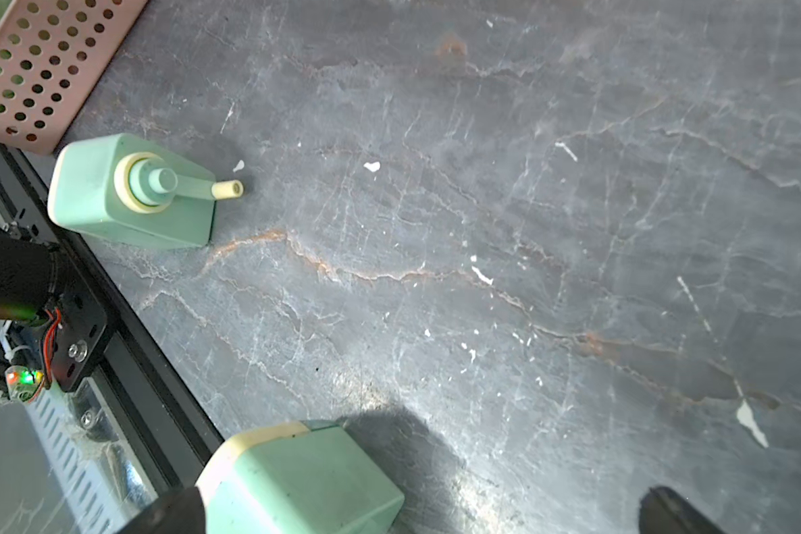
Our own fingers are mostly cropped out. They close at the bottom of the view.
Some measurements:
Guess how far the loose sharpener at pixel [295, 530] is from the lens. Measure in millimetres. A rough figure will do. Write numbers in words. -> one hundred sixty-nine millimetres
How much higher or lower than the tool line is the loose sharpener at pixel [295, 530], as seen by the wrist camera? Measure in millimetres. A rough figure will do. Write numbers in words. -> down seventy-four millimetres
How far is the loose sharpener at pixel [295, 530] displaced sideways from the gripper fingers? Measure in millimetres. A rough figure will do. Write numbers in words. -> left forty-seven millimetres
